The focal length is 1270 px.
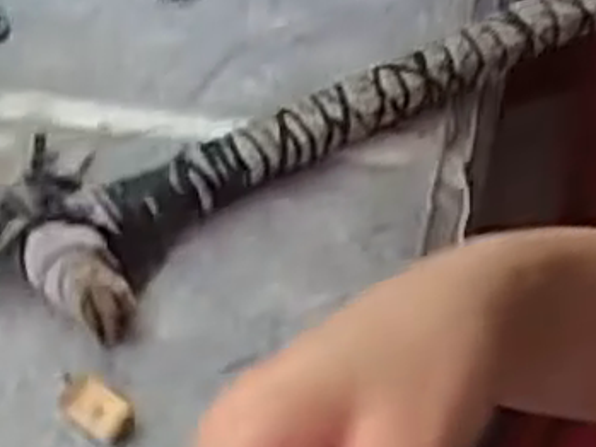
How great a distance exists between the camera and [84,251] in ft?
1.718

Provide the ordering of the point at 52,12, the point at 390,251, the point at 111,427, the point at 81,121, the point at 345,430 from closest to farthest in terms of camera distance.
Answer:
the point at 345,430
the point at 111,427
the point at 390,251
the point at 81,121
the point at 52,12

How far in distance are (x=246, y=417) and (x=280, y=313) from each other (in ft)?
0.869

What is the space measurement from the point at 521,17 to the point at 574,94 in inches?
20.68

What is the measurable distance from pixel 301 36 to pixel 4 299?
0.754 ft

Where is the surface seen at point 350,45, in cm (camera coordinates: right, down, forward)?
(2.8, -9.5, 68.3)

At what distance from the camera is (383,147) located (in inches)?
24.32

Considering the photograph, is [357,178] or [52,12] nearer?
[357,178]

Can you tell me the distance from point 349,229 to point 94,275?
0.124 m

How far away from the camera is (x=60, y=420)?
1.648ft

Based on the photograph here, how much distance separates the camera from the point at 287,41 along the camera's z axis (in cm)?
68.1

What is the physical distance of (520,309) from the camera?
31.4 centimetres

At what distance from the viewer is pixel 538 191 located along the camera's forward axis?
117.2 centimetres

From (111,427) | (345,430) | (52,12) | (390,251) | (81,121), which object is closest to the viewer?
(345,430)

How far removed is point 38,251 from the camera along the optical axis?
528 millimetres

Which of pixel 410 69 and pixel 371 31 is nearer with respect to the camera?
pixel 410 69

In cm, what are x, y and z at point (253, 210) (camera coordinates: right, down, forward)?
(-2.0, -0.6, 58.0)

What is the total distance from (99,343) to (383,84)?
19.3 centimetres

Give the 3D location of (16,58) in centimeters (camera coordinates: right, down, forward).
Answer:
(-14.9, -8.7, 67.2)

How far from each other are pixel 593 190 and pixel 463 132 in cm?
56.9

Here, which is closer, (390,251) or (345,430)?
(345,430)

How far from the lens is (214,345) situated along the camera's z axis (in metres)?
0.530

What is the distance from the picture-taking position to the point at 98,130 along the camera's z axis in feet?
2.053
